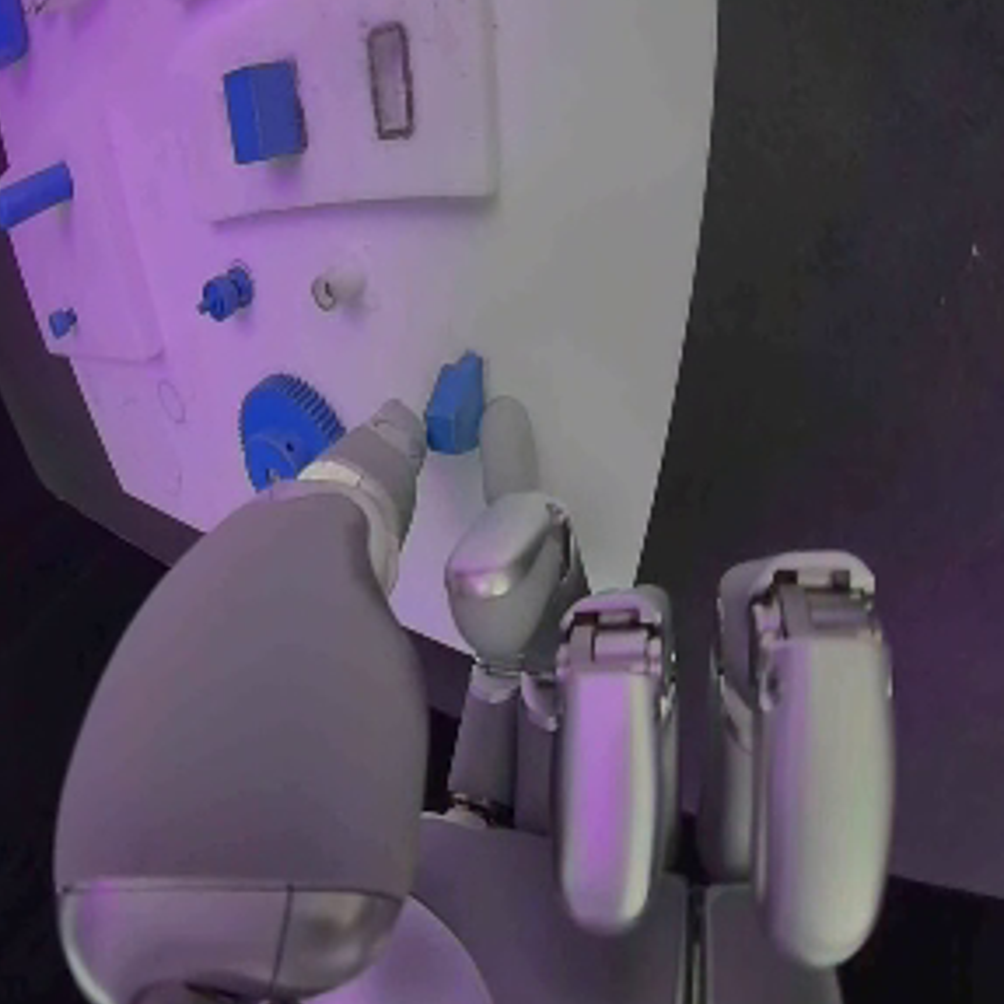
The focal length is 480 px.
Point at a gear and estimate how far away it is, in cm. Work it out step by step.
Location: (288, 432)
Edge pixels: (242, 457), (319, 396)
Size in the image = √((319 - 242)² + (457 - 396)²) = 98 px
Physical size ≈ 4.2 cm
Distance = focal length · physical size / size in the image = 480 · 4.2 / 98 = 20.6 cm
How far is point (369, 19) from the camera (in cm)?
9.7
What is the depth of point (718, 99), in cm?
8.5
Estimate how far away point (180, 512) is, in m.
0.323
